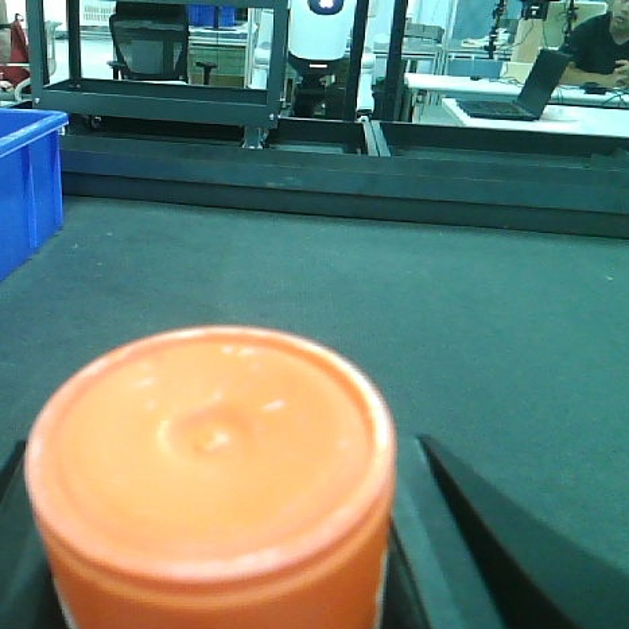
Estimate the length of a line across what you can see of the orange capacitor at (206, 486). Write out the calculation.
Actual span ≈ 4.5 cm
Edge pixels: (26, 486), (393, 486)
Span in the image = 393 − 26 = 367 px
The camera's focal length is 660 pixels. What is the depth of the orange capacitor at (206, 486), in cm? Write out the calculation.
Distance from the camera = focal length × actual span / span in the image = 660 × 4.5 / 367 = 8.1 cm
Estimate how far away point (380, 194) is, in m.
1.073
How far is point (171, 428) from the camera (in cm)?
8.8
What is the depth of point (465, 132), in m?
1.666
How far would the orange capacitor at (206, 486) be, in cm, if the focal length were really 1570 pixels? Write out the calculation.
Distance from the camera = focal length × actual span / span in the image = 1570 × 4.5 / 367 = 19.3 cm
